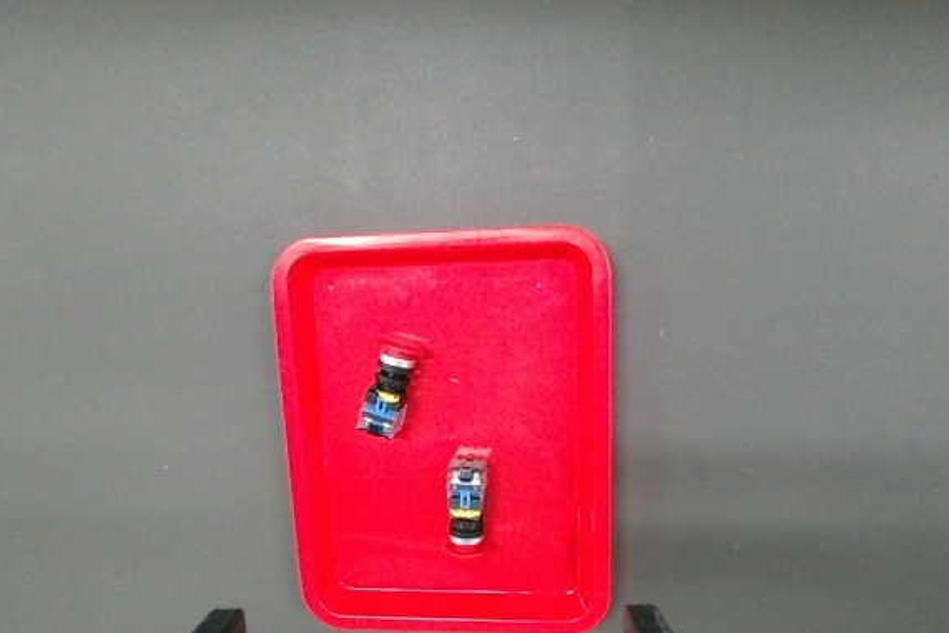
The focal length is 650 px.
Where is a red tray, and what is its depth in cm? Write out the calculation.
Pixel: (509, 306)
Edges: (442, 233), (442, 628)
Size in pixels = 628 − 233 = 395 px
True size ≈ 32.7 cm
Distance from the camera = focal length × true size / size in pixels = 650 × 32.7 / 395 = 53.8 cm
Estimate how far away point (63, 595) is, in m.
0.62
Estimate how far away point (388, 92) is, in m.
0.49
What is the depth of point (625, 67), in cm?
47.2
